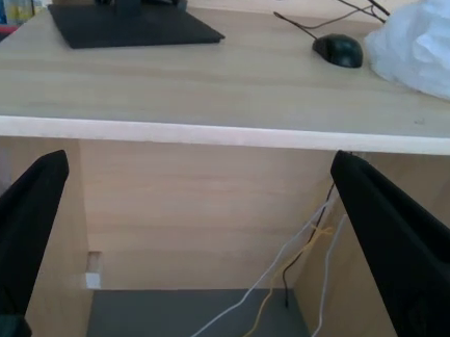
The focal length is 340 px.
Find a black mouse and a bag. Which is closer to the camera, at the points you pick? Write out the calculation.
Black mouse: pixel (338, 48), depth: about 45.9 cm
Bag: pixel (440, 45), depth: about 34.2 cm
Compare the depths: 34.2 < 45.9
Closer to the camera: bag
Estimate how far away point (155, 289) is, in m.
1.18
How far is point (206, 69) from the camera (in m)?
0.41
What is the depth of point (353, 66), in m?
0.46
